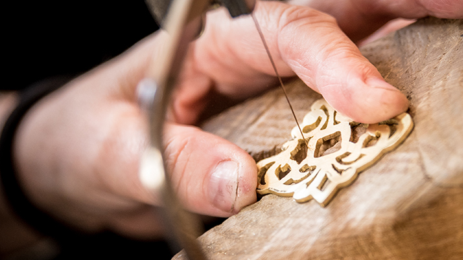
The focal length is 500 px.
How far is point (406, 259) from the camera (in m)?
0.112
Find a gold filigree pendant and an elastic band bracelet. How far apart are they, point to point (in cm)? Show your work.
Gold filigree pendant: at (328, 154), depth ≈ 13.3 cm
Elastic band bracelet: at (11, 169), depth ≈ 24.7 cm
Difference across the image ≈ 14.8 cm
Depth difference = 24.7 − 13.3 = 11.4 cm
Total distance = √(difference across the image² + depth difference²) = √(14.8² + 11.4²) = 18.7 cm
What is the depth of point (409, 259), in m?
0.112
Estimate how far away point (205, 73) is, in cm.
21.3
